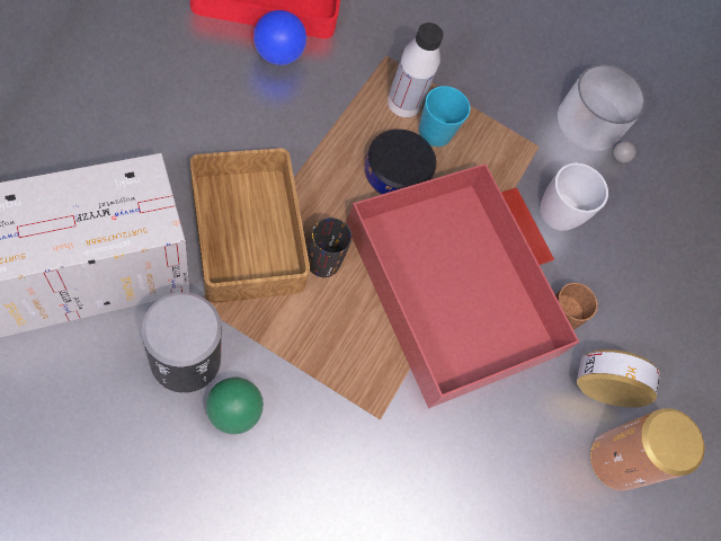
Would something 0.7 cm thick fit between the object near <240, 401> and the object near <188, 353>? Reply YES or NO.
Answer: YES.
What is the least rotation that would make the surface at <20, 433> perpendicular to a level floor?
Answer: 90 deg.
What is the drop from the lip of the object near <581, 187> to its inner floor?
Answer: 6.1 cm.
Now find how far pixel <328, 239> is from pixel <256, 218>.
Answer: 9.0 cm.
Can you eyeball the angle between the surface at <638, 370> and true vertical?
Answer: 87 deg.
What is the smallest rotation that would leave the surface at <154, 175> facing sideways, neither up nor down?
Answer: 90 deg.
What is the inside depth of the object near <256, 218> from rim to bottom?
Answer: 4.5 cm.
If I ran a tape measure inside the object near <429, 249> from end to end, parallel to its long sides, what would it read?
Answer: 23.5 cm.
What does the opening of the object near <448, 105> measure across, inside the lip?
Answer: 5.3 cm.
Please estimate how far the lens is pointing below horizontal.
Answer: 65 deg.
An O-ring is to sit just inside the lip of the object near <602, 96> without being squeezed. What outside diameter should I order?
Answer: 8.6 cm.
